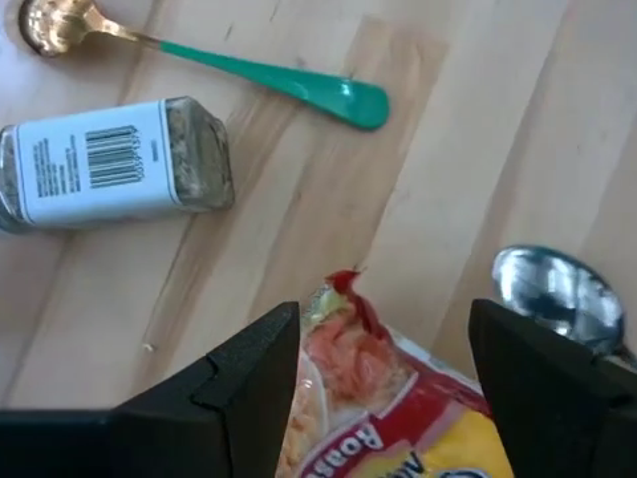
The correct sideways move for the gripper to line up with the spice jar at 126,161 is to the left.
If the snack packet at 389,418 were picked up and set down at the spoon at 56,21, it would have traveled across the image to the left.
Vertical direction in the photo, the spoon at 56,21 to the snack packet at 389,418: down.
